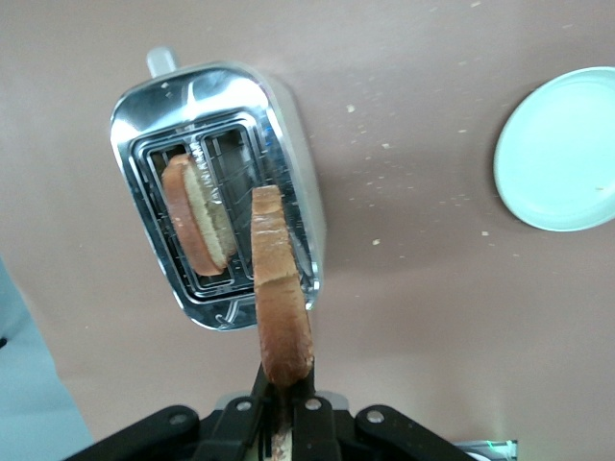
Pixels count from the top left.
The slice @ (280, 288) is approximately 1.8 centimeters in width.
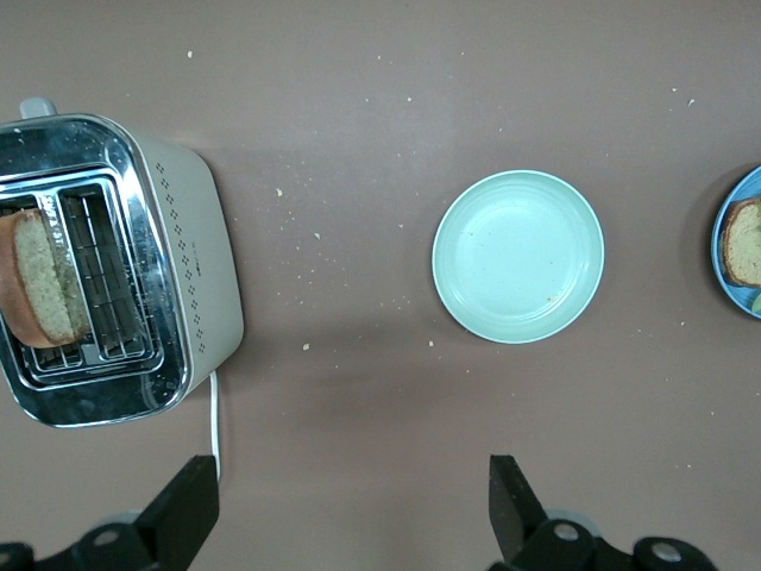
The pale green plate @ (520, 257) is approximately 20.0 centimeters in width.
